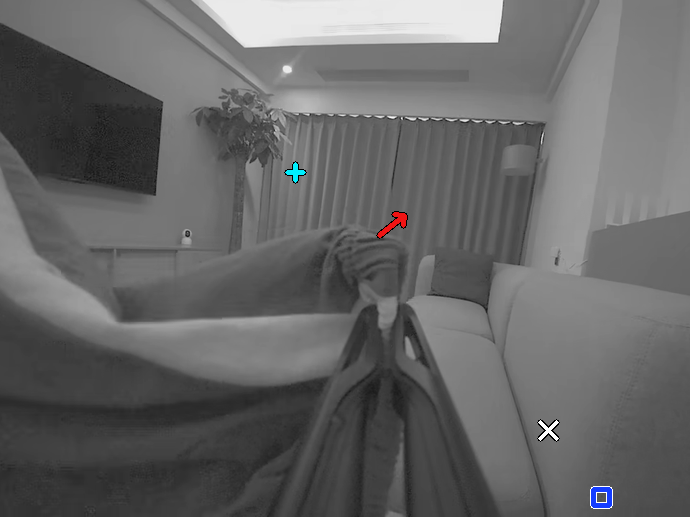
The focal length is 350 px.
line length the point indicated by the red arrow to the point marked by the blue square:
11.4 feet
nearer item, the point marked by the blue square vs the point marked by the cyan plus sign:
the point marked by the blue square
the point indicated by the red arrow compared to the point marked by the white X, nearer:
the point marked by the white X
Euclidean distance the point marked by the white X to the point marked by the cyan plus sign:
12.9 feet
